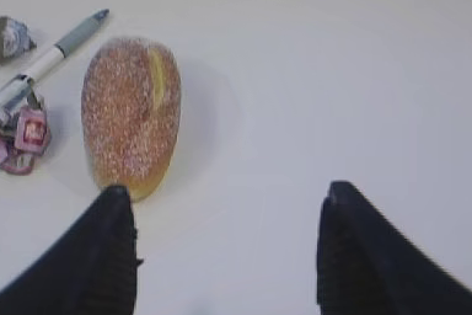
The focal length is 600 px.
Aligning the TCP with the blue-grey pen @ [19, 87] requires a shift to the left.
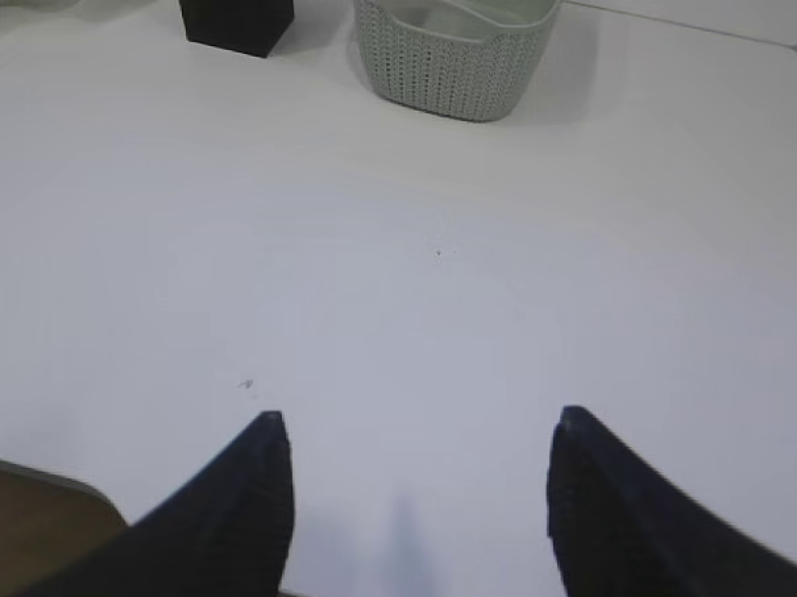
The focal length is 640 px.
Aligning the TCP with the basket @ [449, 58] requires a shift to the right.
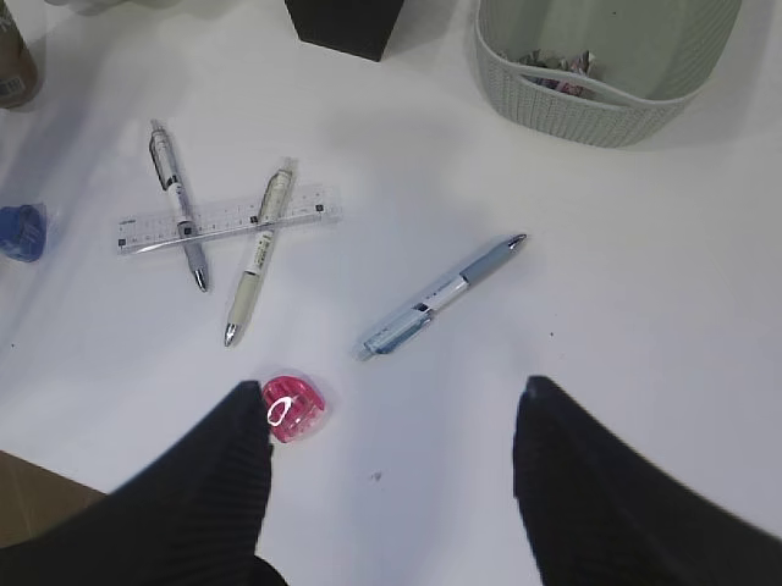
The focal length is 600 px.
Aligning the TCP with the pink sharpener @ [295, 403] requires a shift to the left.
